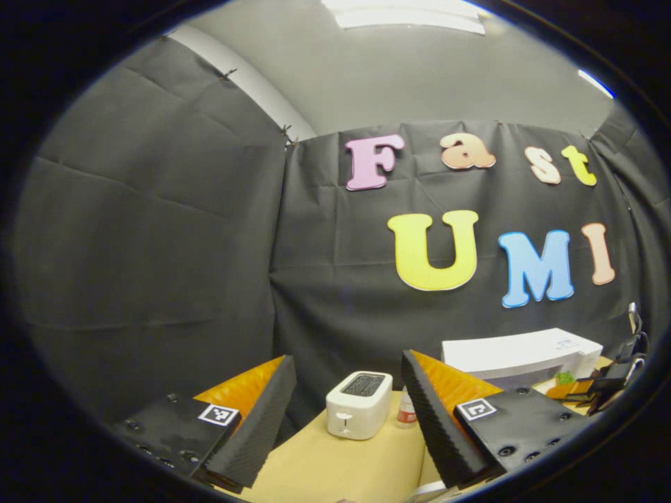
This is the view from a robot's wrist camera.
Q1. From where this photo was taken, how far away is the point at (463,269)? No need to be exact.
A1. Depth: 0.69 meters.

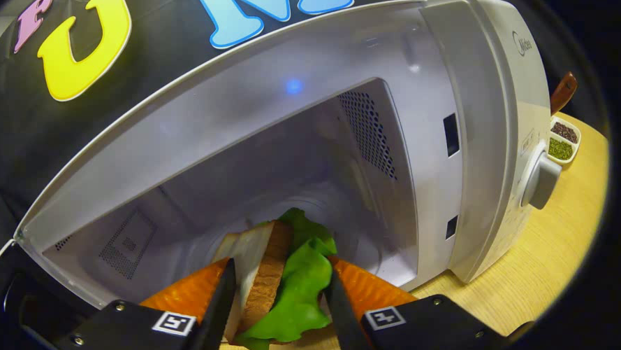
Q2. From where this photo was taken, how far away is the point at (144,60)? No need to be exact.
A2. Depth: 0.28 meters.

